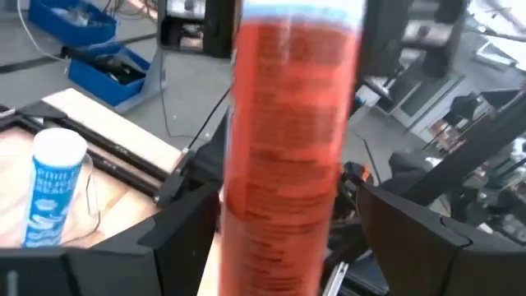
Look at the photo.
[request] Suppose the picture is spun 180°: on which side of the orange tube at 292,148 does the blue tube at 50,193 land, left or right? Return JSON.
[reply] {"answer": "right"}
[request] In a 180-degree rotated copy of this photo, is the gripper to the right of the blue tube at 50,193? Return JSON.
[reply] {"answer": "no"}
